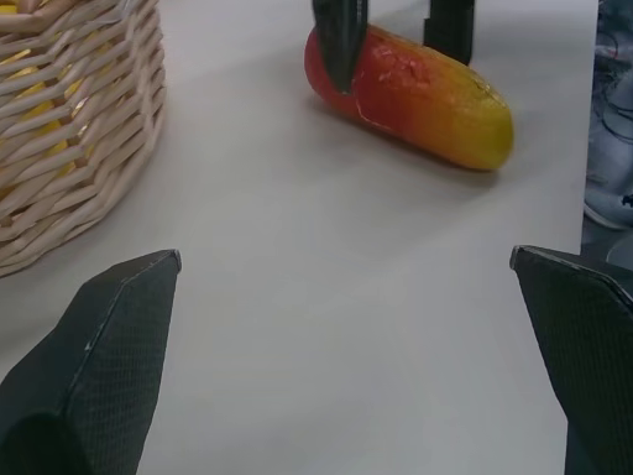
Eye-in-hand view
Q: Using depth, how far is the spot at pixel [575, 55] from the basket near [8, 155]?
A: 0.343 m
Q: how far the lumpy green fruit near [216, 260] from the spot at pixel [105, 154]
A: I can't find the lumpy green fruit in this picture.
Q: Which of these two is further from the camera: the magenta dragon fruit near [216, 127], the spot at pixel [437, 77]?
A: I can't answer that: there isn't a magenta dragon fruit in the photo.
